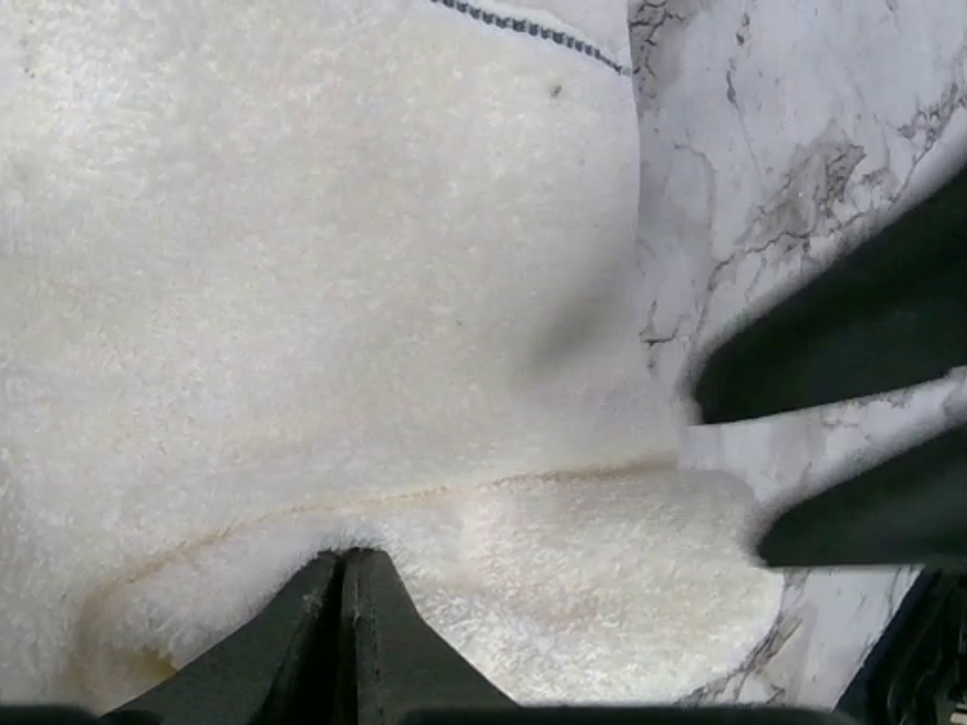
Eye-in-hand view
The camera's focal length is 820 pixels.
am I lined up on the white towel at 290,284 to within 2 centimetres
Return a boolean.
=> false
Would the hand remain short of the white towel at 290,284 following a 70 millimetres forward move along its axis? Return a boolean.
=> false
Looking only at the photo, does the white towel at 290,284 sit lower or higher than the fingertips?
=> higher
